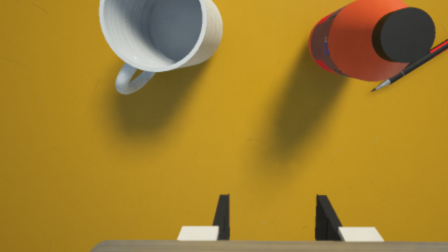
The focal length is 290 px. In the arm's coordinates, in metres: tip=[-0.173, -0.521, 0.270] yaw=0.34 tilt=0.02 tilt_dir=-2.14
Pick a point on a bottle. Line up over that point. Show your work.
Bottle: at (372, 38)
Spot straight below the gripper: (264, 126)
Offset right in the picture ≈ 0.059 m
Offset up in the picture ≈ 0.089 m
Picture right, in the arm's axes = (cos(yaw), sin(yaw)) = (cos(0.34), sin(0.34)) = (0.943, 0.333)
Picture up, in the arm's axes = (-sin(yaw), cos(yaw)) = (-0.333, 0.943)
Move = offset right * picture right + offset up * picture up = 0.059 * (0.943, 0.333) + 0.089 * (-0.333, 0.943) = (0.026, 0.104) m
New position = tip + move = (-0.173, -0.521) + (0.026, 0.104) = (-0.147, -0.417) m
Distance to move = sqrt(0.026^2 + 0.104^2) = 0.107 m
Lined up already (within 0.02 m)? 0.107 >= 0.02, so no
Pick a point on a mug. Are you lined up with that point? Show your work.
Mug: at (156, 21)
Spot straight below the gripper: (264, 126)
Offset right in the picture ≈ -0.113 m
Offset up in the picture ≈ 0.112 m
Picture right, in the arm's axes = (cos(yaw), sin(yaw)) = (cos(0.34), sin(0.34)) = (0.943, 0.333)
Picture up, in the arm's axes = (-sin(yaw), cos(yaw)) = (-0.333, 0.943)
Move = offset right * picture right + offset up * picture up = -0.113 * (0.943, 0.333) + 0.112 * (-0.333, 0.943) = (-0.144, 0.068) m
New position = tip + move = (-0.173, -0.521) + (-0.144, 0.068) = (-0.317, -0.453) m
Distance to move = sqrt((-0.144)^2 + 0.068^2) = 0.159 m
Lined up (within 0.02 m)? 0.159 >= 0.02, so no
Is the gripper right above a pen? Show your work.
Pen: at (427, 58)
Spot straight below the gripper: (264, 126)
Offset right in the picture ≈ 0.166 m
Offset up in the picture ≈ 0.075 m
Picture right, in the arm's axes = (cos(yaw), sin(yaw)) = (cos(0.34), sin(0.34)) = (0.943, 0.333)
Picture up, in the arm's axes = (-sin(yaw), cos(yaw)) = (-0.333, 0.943)
Move = offset right * picture right + offset up * picture up = 0.166 * (0.943, 0.333) + 0.075 * (-0.333, 0.943) = (0.132, 0.126) m
New position = tip + move = (-0.173, -0.521) + (0.132, 0.126) = (-0.041, -0.395) m
Distance to move = sqrt(0.132^2 + 0.126^2) = 0.182 m
Lined up (within 0.02 m)? 0.182 >= 0.02, so no
